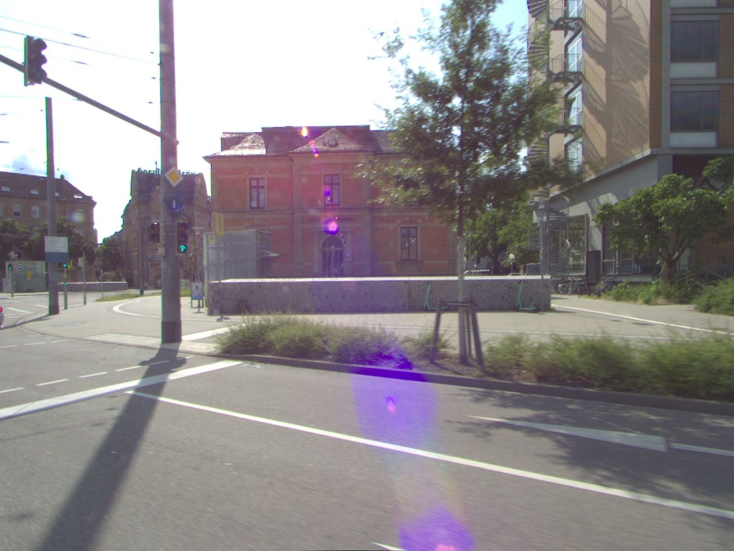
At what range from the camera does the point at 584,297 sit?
26.4m

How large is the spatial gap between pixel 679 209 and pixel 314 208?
23793 mm

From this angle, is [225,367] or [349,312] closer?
[225,367]

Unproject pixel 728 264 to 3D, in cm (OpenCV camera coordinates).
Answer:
(1909, -57, 2438)

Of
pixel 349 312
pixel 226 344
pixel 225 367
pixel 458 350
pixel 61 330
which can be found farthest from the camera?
pixel 349 312

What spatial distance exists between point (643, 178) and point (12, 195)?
9054cm

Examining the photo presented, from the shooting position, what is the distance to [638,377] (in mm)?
6307

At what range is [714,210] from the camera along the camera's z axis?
67.6 ft

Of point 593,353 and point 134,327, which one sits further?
point 134,327

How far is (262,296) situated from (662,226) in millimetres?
19695

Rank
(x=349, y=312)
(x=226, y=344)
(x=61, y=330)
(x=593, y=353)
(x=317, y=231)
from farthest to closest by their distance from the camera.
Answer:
1. (x=317, y=231)
2. (x=349, y=312)
3. (x=61, y=330)
4. (x=226, y=344)
5. (x=593, y=353)

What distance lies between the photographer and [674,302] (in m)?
20.6

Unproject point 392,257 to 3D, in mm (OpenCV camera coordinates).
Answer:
(2072, -1385, 36575)

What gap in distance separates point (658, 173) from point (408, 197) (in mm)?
21894

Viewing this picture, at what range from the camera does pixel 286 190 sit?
3663 centimetres

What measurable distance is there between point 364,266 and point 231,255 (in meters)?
11.6

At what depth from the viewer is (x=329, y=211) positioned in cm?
3580

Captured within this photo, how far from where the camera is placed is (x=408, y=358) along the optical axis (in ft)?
27.1

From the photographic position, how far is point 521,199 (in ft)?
27.6

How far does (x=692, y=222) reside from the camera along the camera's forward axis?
20346 mm

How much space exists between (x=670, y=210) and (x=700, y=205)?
1.09 meters

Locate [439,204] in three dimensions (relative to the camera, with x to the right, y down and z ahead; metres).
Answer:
(1.21, -1.14, 7.61)

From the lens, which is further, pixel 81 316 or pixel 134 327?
pixel 81 316
